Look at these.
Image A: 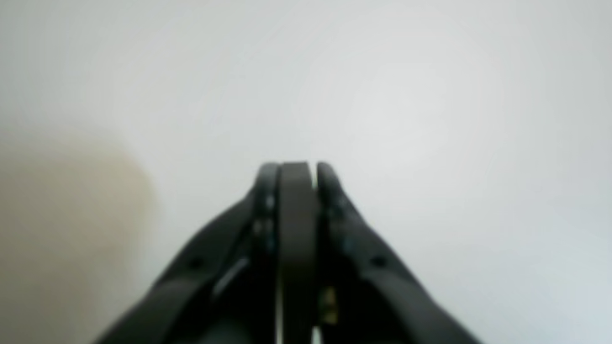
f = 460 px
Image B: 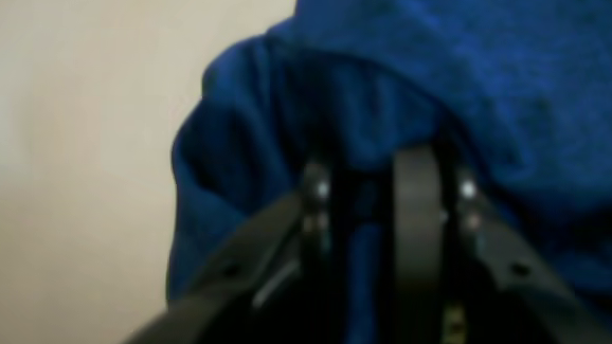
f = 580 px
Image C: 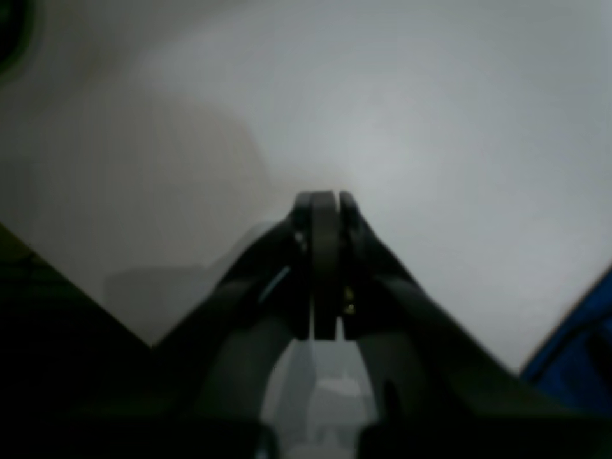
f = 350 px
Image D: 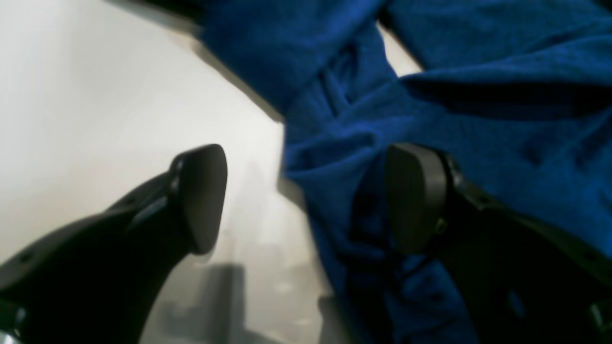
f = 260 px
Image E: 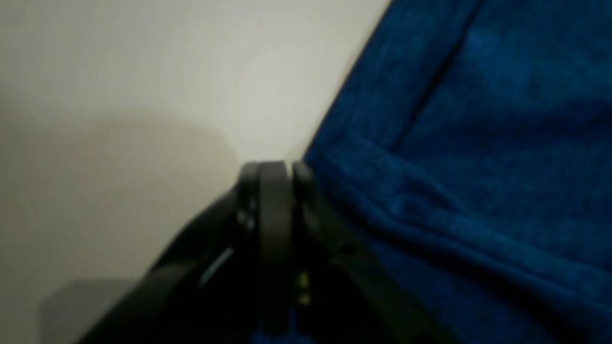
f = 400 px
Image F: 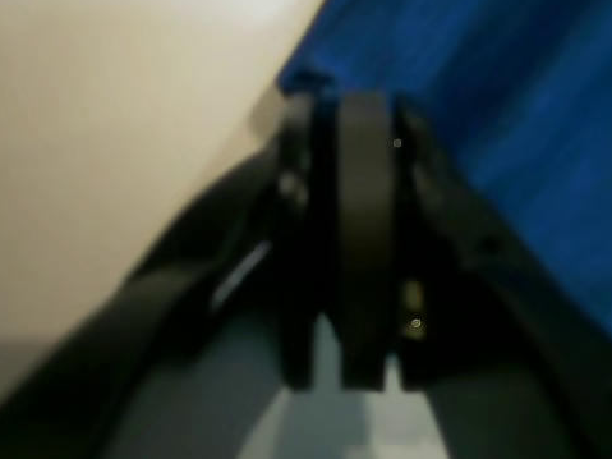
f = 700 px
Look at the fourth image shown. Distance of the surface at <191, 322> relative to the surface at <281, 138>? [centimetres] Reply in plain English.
Close to 10 cm.
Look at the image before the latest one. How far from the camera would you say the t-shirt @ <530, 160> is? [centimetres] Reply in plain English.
Roughly 13 cm from the viewpoint.
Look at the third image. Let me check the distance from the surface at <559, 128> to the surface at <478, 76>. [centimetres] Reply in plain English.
Just about 4 cm.
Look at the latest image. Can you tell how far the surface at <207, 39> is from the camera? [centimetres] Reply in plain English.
I'd estimate 14 cm.
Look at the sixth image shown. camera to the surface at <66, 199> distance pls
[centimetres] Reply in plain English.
The camera is 14 cm from the surface at <66, 199>.
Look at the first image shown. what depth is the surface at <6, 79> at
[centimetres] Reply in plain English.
17 cm from the camera.
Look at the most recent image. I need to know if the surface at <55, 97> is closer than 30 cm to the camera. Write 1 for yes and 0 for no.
1
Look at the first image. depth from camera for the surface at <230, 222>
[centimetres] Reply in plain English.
About 10 cm.
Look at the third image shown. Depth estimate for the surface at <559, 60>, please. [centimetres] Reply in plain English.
Around 15 cm.
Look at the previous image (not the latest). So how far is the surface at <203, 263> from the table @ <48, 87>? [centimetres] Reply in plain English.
They're about 11 cm apart.
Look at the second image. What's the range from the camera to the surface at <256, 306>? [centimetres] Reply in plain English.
I'd say 8 cm.
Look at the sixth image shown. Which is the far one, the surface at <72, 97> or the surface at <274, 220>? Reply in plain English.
The surface at <72, 97> is the more distant one.
